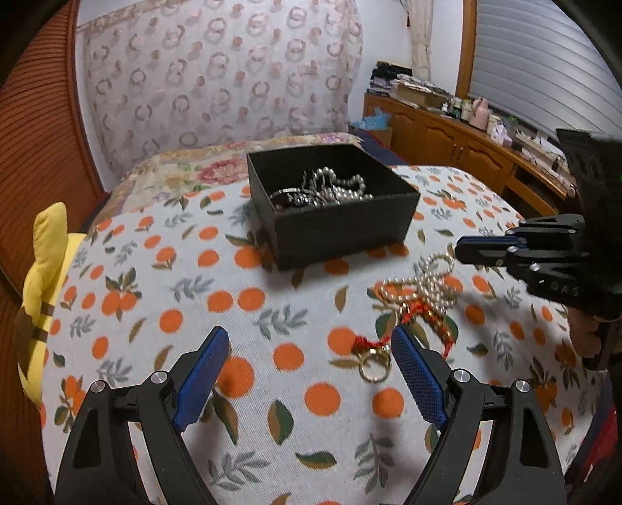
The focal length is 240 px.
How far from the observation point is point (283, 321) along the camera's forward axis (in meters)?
0.16

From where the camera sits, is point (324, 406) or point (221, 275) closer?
point (324, 406)

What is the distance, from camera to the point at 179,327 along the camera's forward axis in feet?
0.49

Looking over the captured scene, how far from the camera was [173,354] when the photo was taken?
136 millimetres

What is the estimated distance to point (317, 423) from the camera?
115mm

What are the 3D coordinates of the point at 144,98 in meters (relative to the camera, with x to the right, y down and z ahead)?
(-1.273, -1.276, 1.154)

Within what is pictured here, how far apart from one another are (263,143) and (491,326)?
1314 millimetres

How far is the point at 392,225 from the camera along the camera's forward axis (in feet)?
0.65

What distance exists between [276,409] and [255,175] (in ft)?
0.58

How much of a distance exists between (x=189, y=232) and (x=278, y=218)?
0.13m

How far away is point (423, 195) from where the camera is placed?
0.974ft

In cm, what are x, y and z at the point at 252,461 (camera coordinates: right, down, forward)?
(-3.2, 10.8, 9.6)

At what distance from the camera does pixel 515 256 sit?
119 mm

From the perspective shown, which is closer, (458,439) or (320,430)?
(458,439)

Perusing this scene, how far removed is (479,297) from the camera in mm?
179

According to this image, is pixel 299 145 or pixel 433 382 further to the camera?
pixel 299 145

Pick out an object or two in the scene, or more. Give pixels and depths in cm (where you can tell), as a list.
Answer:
- yellow plush toy [43,268]
- pearl strand [434,278]
- flowered bed [187,167]: 98.3 cm
- gold ring [374,367]
- red cord [418,311]
- black open box [342,229]: 18.0 cm

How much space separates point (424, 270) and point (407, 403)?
0.12 m
